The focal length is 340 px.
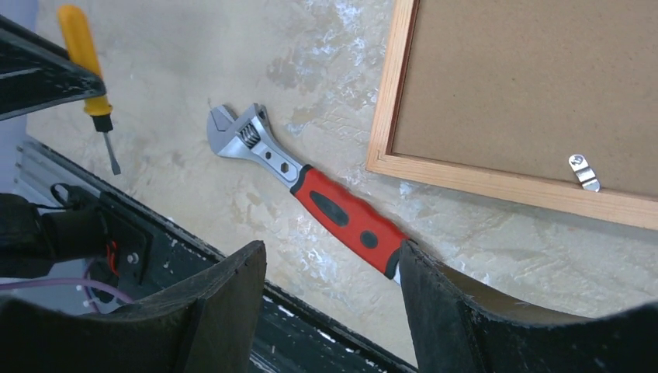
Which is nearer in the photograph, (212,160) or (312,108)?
(312,108)

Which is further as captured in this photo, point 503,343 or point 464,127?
point 464,127

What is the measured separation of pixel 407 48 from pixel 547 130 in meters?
0.102

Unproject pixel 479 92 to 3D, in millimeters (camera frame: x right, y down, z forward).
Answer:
(91, -63, 212)

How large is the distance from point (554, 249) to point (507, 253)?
0.026 m

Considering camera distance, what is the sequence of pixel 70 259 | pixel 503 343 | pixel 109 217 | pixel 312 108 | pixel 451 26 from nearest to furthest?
1. pixel 503 343
2. pixel 451 26
3. pixel 312 108
4. pixel 70 259
5. pixel 109 217

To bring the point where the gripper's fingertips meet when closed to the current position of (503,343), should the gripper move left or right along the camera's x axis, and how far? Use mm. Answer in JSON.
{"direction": "right", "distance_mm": 30}

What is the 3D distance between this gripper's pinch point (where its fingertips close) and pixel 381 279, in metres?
0.123

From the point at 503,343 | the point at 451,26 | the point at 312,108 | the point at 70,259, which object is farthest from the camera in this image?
the point at 70,259

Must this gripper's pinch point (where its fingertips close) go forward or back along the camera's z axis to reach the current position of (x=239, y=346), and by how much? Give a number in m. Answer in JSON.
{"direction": "back", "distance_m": 0.042}

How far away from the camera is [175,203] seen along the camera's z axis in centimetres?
37.7

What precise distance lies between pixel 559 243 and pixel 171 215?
0.370 meters

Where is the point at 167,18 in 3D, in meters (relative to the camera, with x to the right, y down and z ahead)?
(-0.189, -0.194, 0.373)

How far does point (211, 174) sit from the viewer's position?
1.137ft

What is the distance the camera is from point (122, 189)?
0.429 m

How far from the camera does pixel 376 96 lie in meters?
0.255

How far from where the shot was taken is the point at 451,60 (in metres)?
0.219

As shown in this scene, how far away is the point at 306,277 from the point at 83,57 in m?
0.232

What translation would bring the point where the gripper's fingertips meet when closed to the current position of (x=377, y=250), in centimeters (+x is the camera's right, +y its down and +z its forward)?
(3.2, 1.7, 9.5)

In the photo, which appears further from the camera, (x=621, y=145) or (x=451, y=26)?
(x=451, y=26)

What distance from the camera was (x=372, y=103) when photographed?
257mm

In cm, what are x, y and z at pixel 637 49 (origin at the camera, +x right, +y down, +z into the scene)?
(15.8, -7.4, 17.4)

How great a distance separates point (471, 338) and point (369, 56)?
23.0 centimetres

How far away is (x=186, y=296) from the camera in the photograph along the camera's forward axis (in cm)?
8.3

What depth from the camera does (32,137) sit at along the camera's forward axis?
579mm

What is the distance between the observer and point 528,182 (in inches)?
7.53

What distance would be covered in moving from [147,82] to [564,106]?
41.5 centimetres
